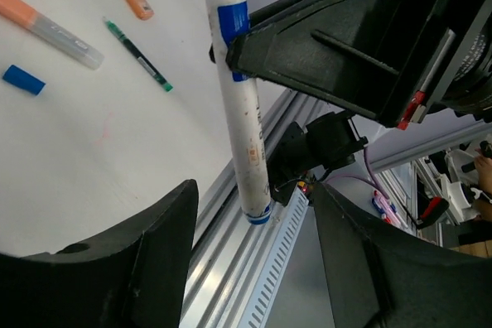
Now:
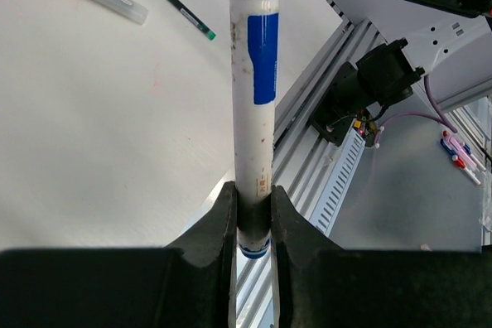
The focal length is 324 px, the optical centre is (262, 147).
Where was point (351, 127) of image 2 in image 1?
[296, 187]
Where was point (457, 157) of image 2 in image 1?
[385, 216]
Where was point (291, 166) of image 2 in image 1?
[240, 226]
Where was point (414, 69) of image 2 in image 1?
[358, 138]
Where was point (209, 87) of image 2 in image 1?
[162, 141]
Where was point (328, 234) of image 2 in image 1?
[273, 300]
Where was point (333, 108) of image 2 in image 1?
[281, 167]
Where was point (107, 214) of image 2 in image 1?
hidden
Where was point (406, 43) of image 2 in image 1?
[353, 116]
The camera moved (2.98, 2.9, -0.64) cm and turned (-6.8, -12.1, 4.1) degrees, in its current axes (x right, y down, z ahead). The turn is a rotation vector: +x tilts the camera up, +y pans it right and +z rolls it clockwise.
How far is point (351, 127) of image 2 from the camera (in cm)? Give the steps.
In image 1: (296, 187)
Lens distortion: small
Without the rotation = (296, 187) rotated by (6.8, 12.1, -4.1) degrees = (369, 144)
Shift in x = 369 - 351 = 18 px
Pixels from centre = 369 - 262 = 107 px
Depth = (focal length · move right - pixels from centre · move ahead) / shift = (324 · 2.98 - 107 · (-0.64)) / 18 = (965.52 - (-68.48)) / 18 = 1034 / 18 = 57.4 cm
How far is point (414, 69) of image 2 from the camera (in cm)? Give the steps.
In image 1: (358, 138)
Lens distortion: small
Without the rotation = (358, 138) rotated by (6.8, 12.1, -4.1) degrees = (438, 86)
Shift in x = 438 - 414 = 24 px
Pixels from centre = 438 - 262 = 176 px
Depth = (focal length · move right - pixels from centre · move ahead) / shift = (324 · 2.98 - 176 · (-0.64)) / 24 = (965.52 - (-112.64)) / 24 = 1078.16 / 24 = 44.9 cm
